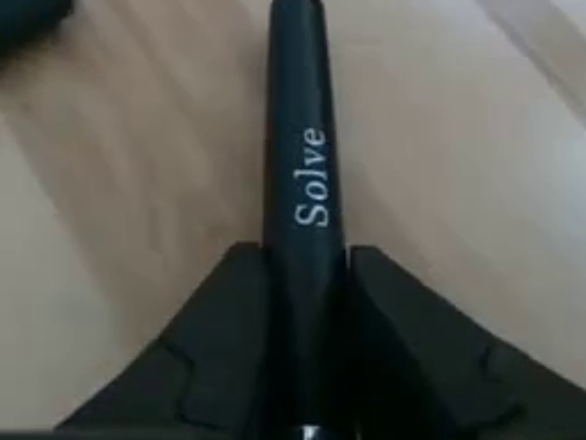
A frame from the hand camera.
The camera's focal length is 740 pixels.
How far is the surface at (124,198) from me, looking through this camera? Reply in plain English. From the lens, the surface at (124,198) is about 11.5cm away.
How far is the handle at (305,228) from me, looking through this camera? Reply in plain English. From the lens, the handle at (305,228) is about 10.4cm away.
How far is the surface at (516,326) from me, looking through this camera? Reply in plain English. From the lens, the surface at (516,326) is about 12.2cm away.
